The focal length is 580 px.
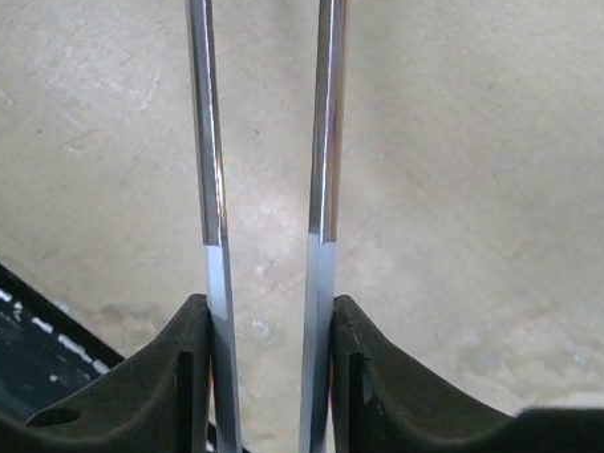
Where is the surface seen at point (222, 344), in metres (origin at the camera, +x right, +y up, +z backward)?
(-0.019, -0.028, -0.136)

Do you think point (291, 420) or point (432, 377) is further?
point (291, 420)

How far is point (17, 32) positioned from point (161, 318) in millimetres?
119

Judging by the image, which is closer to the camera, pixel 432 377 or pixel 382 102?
pixel 432 377

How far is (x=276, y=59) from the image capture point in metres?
0.193

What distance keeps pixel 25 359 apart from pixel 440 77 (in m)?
0.205

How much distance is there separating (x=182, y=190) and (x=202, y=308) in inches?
3.62

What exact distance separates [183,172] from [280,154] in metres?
0.037

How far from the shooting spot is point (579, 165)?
19.6 cm

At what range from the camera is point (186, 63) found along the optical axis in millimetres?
196

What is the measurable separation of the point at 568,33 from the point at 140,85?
14.1 cm

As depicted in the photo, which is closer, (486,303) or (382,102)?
(382,102)

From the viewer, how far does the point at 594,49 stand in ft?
0.601

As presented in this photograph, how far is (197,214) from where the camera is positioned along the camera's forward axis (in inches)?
8.52

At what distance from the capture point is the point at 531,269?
211 mm

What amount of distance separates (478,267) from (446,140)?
0.049m

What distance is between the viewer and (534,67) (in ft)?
0.613

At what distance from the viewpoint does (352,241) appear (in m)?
0.214

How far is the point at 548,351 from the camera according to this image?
0.729 ft

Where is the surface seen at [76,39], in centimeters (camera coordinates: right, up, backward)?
(-7.9, 6.5, -19.7)

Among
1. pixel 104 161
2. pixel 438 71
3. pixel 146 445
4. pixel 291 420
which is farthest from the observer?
pixel 291 420

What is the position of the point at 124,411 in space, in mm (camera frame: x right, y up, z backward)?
(-24, -25, -74)

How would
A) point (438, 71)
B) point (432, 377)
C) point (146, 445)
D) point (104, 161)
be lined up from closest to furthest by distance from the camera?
point (146, 445) → point (432, 377) → point (438, 71) → point (104, 161)
